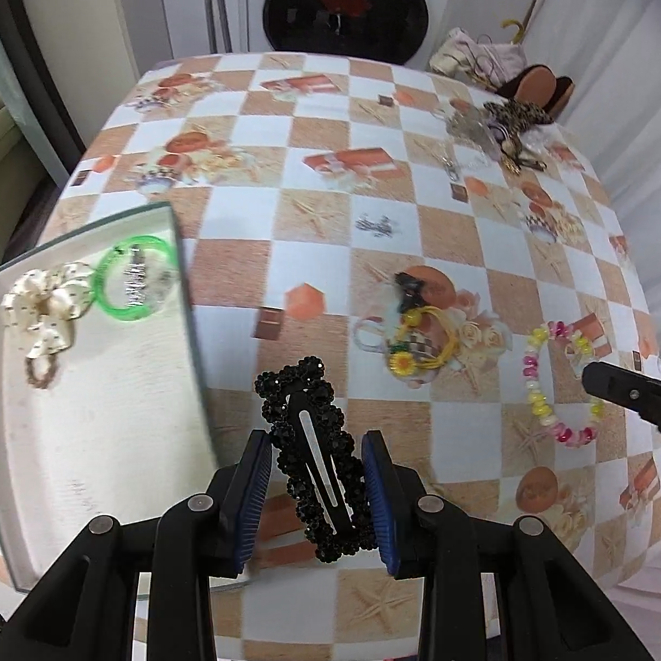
which one closer to camera, the cream bow scrunchie or the black beaded hair clip?
(a) the cream bow scrunchie
(b) the black beaded hair clip
b
How wide is the black beaded hair clip where the fingers would close on it?
(a) 0.5 cm
(b) 1.5 cm
(c) 2.7 cm
(d) 0.9 cm
c
